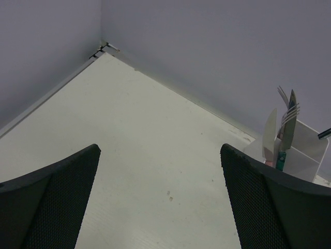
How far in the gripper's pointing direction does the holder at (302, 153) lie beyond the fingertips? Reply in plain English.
Still 123 mm.
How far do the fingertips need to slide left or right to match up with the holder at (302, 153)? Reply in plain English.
254 mm to the right, roughly.
